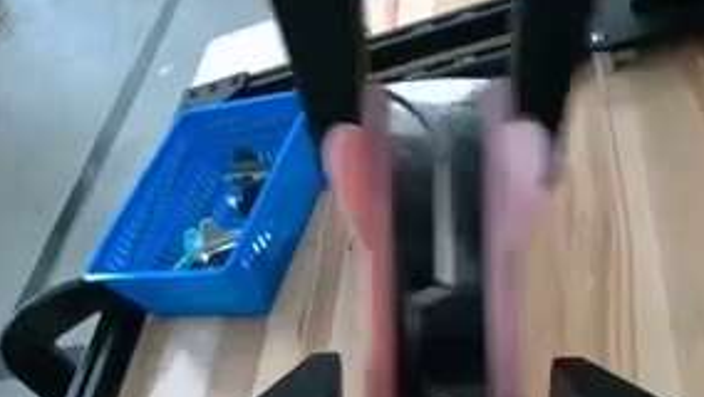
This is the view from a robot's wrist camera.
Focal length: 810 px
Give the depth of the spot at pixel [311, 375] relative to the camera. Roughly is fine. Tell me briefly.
Roughly 0.1 metres.
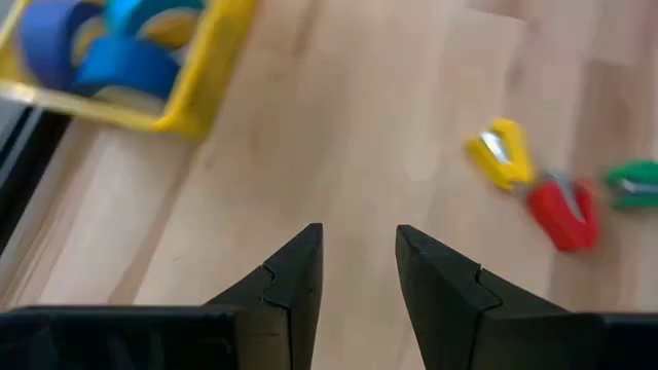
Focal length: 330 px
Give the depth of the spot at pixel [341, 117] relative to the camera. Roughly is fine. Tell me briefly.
Roughly 0.2 metres.
